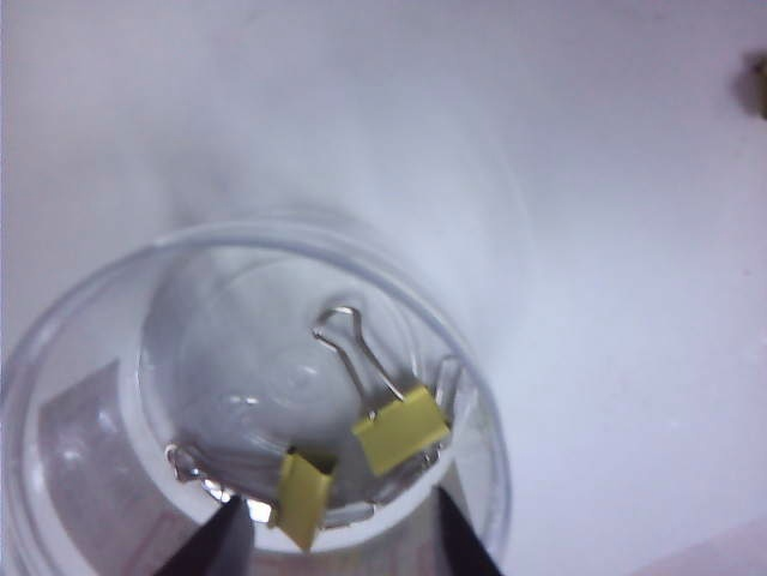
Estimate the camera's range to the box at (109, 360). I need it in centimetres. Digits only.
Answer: 15.7
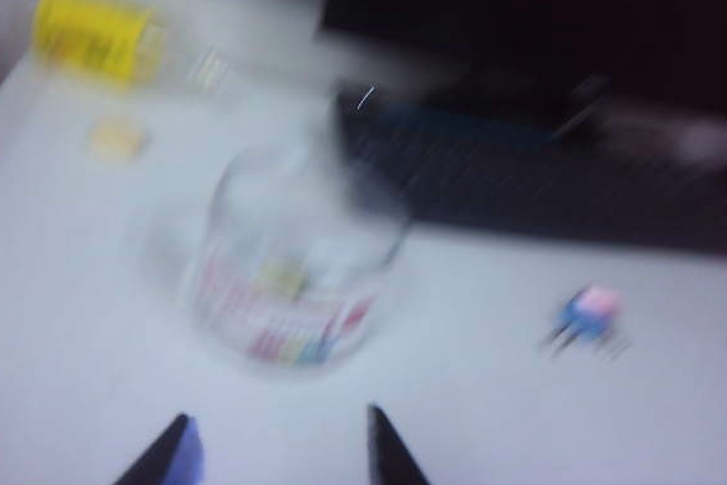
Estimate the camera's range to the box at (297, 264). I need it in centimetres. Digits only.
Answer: 24.7
